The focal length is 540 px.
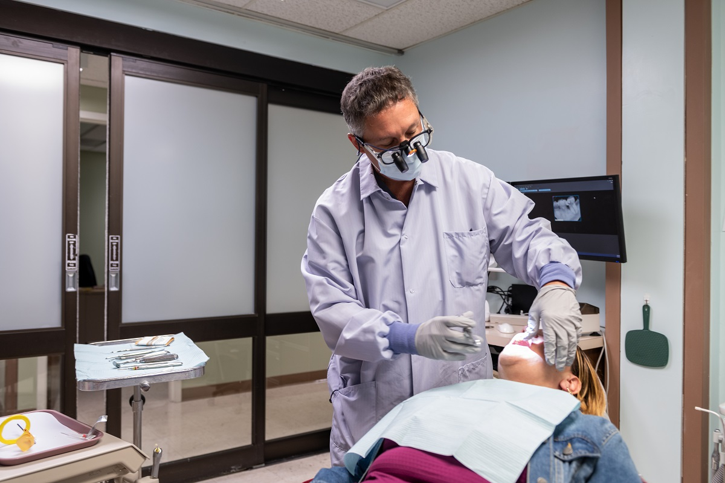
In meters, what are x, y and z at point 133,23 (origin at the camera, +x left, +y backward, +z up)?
(1.18, -2.81, 1.13)

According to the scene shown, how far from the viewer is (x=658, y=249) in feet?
7.72

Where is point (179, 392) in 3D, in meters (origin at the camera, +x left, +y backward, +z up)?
(1.12, -3.32, -0.92)

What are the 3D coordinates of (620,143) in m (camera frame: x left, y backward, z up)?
(-1.18, -2.48, 0.45)

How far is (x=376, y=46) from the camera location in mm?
3643

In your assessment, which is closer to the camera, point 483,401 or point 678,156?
point 483,401

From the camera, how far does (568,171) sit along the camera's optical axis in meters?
2.81

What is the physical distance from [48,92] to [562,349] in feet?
8.41

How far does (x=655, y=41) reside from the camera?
234 centimetres

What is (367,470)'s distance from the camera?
119 centimetres

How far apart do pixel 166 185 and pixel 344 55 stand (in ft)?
4.78

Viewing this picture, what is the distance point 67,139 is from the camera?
2629 millimetres

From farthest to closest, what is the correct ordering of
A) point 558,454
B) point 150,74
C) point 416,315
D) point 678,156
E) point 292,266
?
point 292,266, point 150,74, point 678,156, point 416,315, point 558,454

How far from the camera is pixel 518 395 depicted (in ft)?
4.09

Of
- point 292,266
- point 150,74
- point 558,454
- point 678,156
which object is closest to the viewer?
point 558,454

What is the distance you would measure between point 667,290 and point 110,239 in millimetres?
2624

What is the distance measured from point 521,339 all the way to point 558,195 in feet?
4.38

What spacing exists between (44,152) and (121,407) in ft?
4.35

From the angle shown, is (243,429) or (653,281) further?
(243,429)

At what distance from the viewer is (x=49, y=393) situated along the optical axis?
275 cm

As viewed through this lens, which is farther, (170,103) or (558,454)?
(170,103)

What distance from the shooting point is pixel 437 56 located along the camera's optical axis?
3.57 metres

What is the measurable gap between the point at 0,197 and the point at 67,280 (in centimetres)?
48
